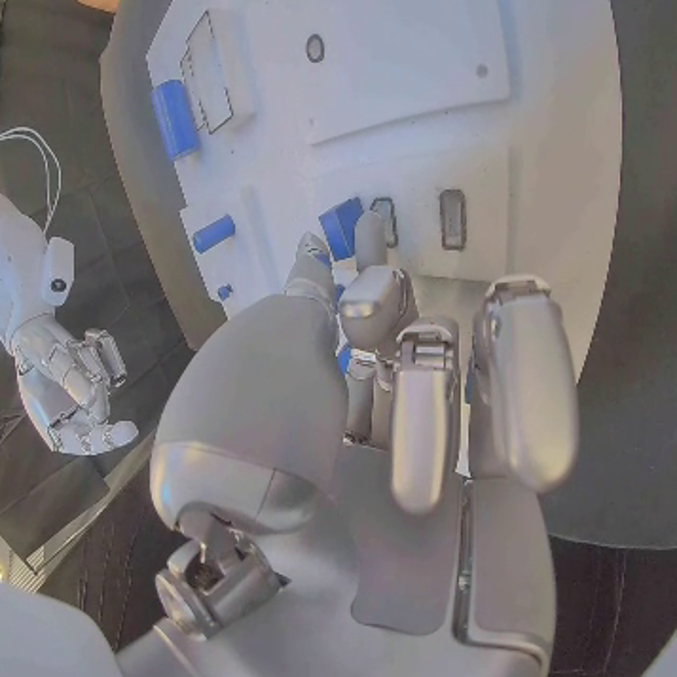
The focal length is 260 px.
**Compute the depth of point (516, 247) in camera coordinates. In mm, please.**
Approx. 100 mm.

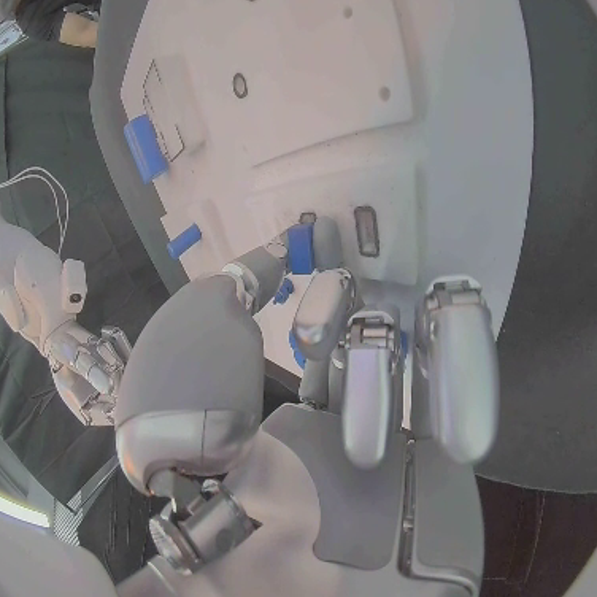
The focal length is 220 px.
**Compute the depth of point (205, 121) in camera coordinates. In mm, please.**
Approx. 137 mm.

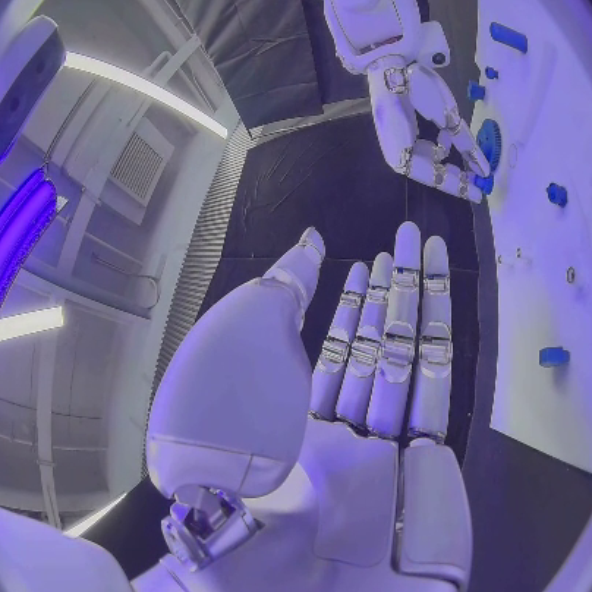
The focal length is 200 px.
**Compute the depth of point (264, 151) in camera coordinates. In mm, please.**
Approx. 1211 mm.

